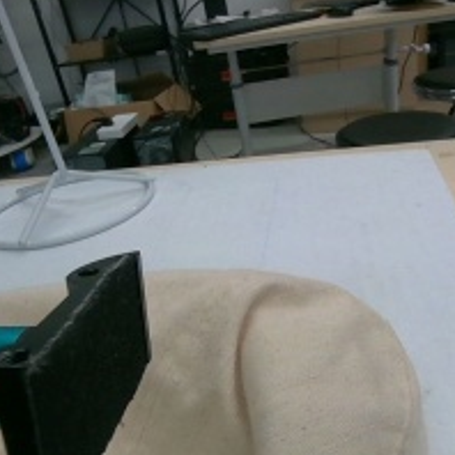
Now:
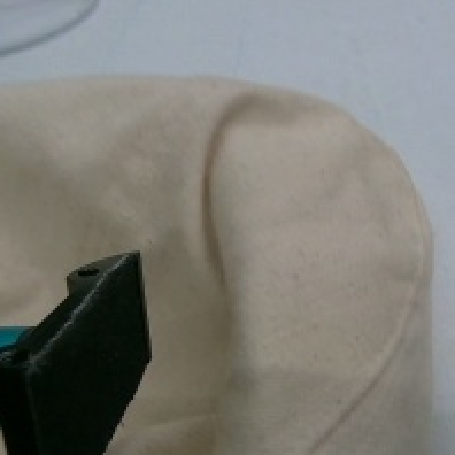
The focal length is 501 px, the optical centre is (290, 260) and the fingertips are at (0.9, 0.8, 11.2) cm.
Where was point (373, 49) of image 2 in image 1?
[377, 231]
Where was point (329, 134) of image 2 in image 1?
[335, 312]
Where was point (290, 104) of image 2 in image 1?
[304, 289]
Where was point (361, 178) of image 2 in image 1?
[359, 347]
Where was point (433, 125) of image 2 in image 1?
[428, 295]
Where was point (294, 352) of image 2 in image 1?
out of view
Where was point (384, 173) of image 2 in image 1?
[379, 342]
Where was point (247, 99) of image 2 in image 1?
[270, 288]
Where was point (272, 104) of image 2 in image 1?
[290, 290]
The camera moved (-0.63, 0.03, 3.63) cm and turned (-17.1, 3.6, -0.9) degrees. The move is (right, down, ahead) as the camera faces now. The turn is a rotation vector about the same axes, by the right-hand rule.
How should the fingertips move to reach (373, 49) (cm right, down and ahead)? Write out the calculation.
Same point in image 1: (377, 231)
Lens distortion: small
With the camera's turn undone = (377, 231) rotated by (17.1, -3.6, 0.9) degrees = (351, 76)
Shift in y = 76 - 49 = 27 px
Pixels from centre = 76 - 260 = -184 px
Depth = (focal length * move down - pixels from centre * move ahead) / shift = (501 * 0.03 - (-184) * 3.63) / 27 = (15.03 - (-667.92)) / 27 = 682.95 / 27 = 25.3 cm
Right of the camera = (x - centre x) * depth / focal length = (373 - 290) * 25.3 / 501 = 4.2 cm
Down from the camera = (y - centre y) * depth / focal length = (49 - 260) * 25.3 / 501 = -10.7 cm
From the fingertips = (right, down, depth) - fingertips = (4.2, -10.7, 25.3) - (0.9, 0.8, 11.2) = (3.3, -11.5, 14.1) cm
Would closing now pinch that exact spot? no
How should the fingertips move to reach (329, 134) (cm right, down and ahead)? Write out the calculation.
Same point in image 1: (335, 312)
Lens distortion: small
With the camera's turn undone = (335, 312) rotated by (17.1, -3.6, 0.9) degrees = (304, 162)
Shift in y = 162 - 134 = 28 px
Pixels from centre = 162 - 260 = -98 px
Depth = (focal length * move down - pixels from centre * move ahead) / shift = (501 * 0.03 - (-98) * 3.63) / 28 = (15.03 - (-355.74)) / 28 = 370.77 / 28 = 13.2 cm
Right of the camera = (x - centre x) * depth / focal length = (329 - 290) * 13.2 / 501 = 1.0 cm
Down from the camera = (y - centre y) * depth / focal length = (134 - 260) * 13.2 / 501 = -3.3 cm
From the fingertips = (right, down, depth) - fingertips = (1.0, -3.3, 13.2) - (0.9, 0.8, 11.2) = (0.1, -4.1, 2.0) cm
Would closing now pinch that exact spot? no
